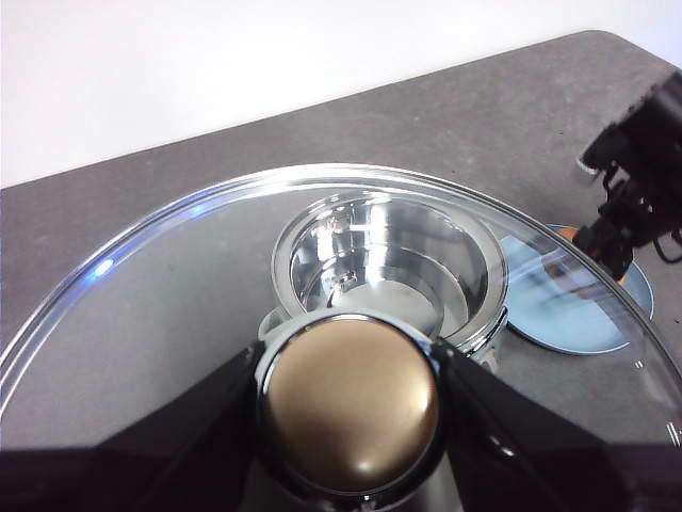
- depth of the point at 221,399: 96 mm
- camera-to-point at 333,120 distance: 895 mm
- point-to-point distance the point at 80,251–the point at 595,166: 648 mm
